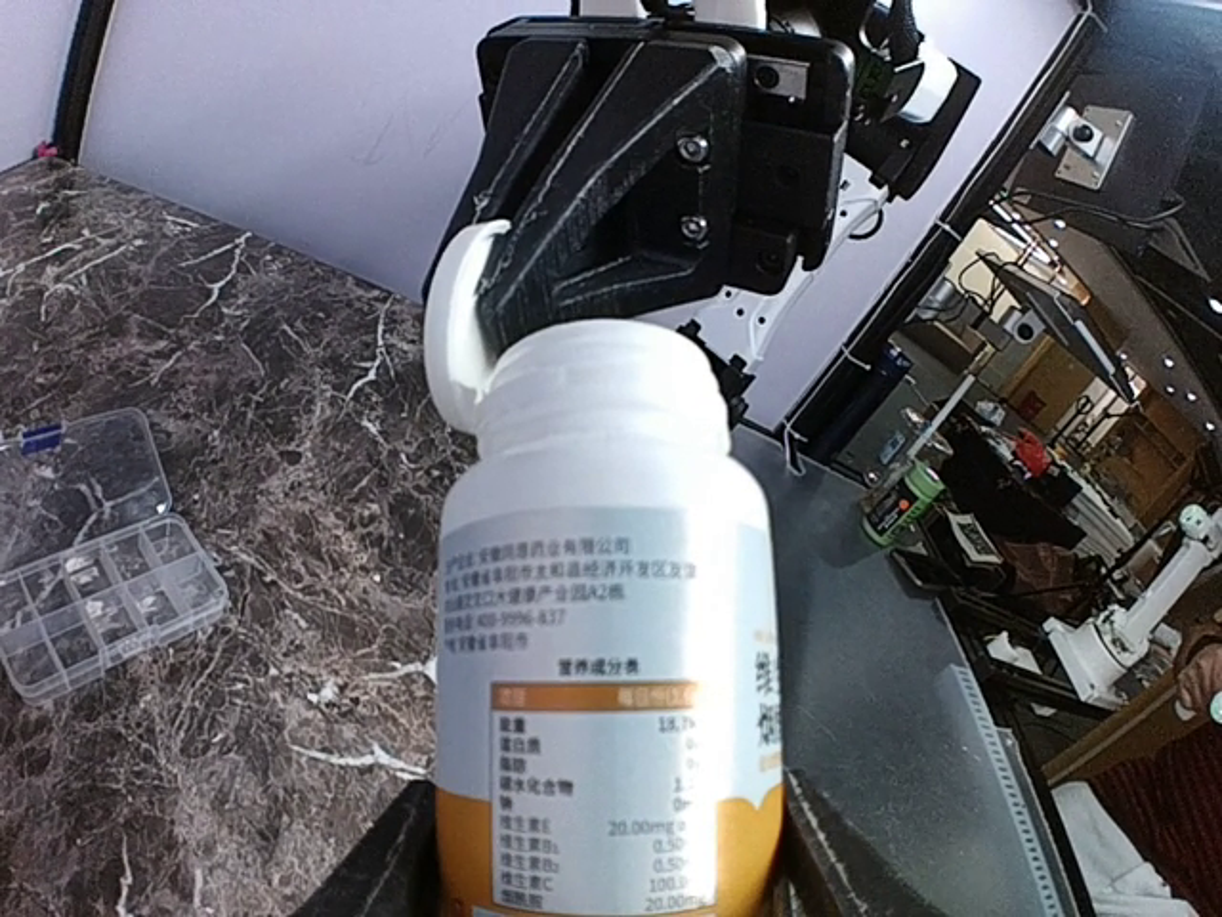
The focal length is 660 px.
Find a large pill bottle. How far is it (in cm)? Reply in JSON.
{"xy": [608, 679], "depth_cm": 6.9}
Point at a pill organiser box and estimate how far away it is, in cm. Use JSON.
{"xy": [107, 577], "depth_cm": 27.6}
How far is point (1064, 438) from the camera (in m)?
3.810
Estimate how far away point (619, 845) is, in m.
0.062
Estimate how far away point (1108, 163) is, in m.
0.551
